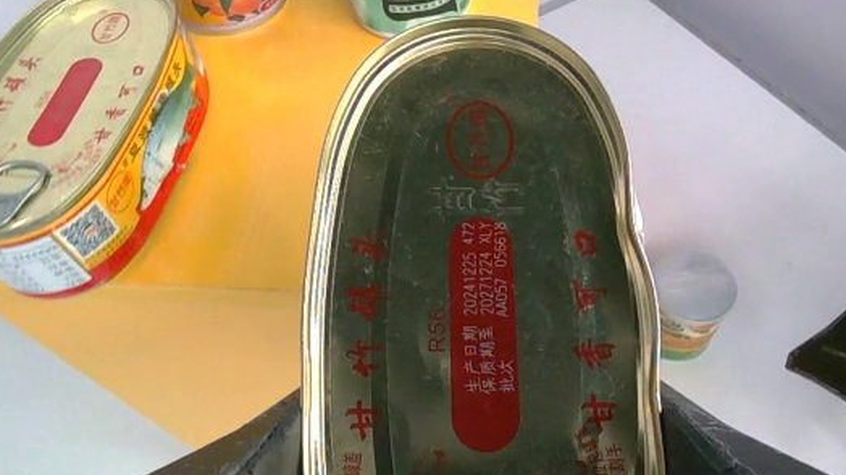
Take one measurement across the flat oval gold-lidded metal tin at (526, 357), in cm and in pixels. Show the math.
Physical size ≈ 7.0 cm
Edge pixels: (304, 369), (656, 351)
Size in the image = sqrt((656 - 304)^2 + (369 - 351)^2) = 352 px
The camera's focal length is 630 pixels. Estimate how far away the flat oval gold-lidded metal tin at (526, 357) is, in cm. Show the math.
Distance = focal length * physical size / size in the image = 630 * 7.0 / 352 = 12.5 cm
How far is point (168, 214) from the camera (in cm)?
27.0
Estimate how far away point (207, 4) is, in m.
0.312
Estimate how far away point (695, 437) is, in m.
0.106
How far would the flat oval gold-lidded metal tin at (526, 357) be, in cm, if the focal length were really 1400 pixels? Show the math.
Distance = focal length * physical size / size in the image = 1400 * 7.0 / 352 = 27.8 cm
